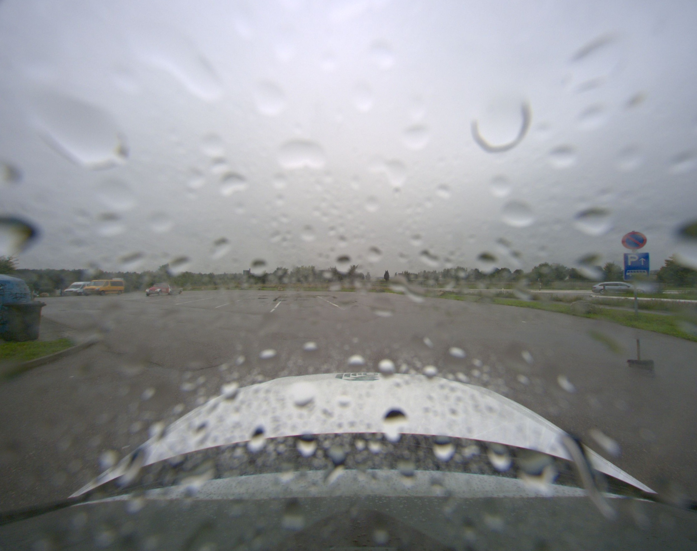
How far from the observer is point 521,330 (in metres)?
7.28

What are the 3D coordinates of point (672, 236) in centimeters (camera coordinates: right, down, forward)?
(972, -113, 794)

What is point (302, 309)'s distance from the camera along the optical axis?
13984 mm

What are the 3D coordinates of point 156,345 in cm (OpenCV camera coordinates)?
(-479, 172, 635)

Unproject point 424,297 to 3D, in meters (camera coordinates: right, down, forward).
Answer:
(5.85, 1.88, 21.47)

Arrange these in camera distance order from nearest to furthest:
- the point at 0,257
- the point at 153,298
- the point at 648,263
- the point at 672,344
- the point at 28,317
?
the point at 672,344 → the point at 28,317 → the point at 648,263 → the point at 0,257 → the point at 153,298

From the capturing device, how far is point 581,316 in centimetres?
921

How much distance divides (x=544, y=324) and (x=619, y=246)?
13.1ft

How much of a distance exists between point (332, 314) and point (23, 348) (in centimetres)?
849

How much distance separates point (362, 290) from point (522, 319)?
2892cm

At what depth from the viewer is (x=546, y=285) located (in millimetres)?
47584

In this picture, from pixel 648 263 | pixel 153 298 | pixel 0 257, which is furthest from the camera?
pixel 153 298

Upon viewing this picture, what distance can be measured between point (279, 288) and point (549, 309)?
39993mm

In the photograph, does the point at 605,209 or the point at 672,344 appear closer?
the point at 672,344

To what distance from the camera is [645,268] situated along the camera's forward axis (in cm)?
842

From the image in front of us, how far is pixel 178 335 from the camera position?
7.52 metres

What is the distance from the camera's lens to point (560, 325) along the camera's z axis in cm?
785

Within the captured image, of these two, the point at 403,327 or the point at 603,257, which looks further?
the point at 603,257

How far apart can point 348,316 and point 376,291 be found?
75.7ft

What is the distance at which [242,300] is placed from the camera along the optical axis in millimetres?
22254

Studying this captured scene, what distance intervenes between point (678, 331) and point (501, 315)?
420 cm

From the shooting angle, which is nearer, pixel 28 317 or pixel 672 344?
pixel 672 344

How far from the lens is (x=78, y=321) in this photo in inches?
407
